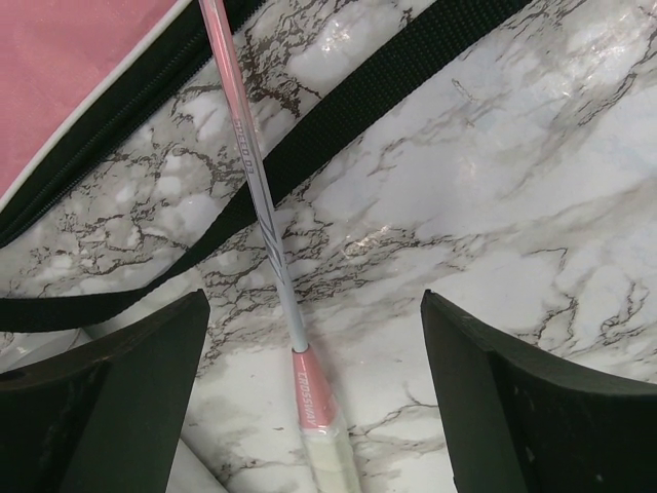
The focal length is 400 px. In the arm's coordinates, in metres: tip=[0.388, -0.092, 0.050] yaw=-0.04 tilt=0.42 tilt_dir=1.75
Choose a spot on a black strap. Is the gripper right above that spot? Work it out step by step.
Black strap: pixel (453, 25)
Spot straight below the gripper: (324, 260)
Gap right in the picture ≈ 0.044 m
Gap up in the picture ≈ 0.091 m
Picture right, in the arm's axes = (cos(yaw), sin(yaw)) = (cos(-0.04), sin(-0.04)) = (0.999, -0.040)
Picture up, in the arm's axes = (-sin(yaw), cos(yaw)) = (0.040, 0.999)
Move = gap right × picture right + gap up × picture up = 0.044 × (0.999, -0.040) + 0.091 × (0.040, 0.999) = (0.048, 0.089) m
Target = tip + move = (0.388, -0.092) + (0.048, 0.089) = (0.436, -0.003) m
Length of the move = √(0.048² + 0.089²) = 0.101 m
Lined up (within 0.02 m)? 0.101 ≥ 0.02, so no
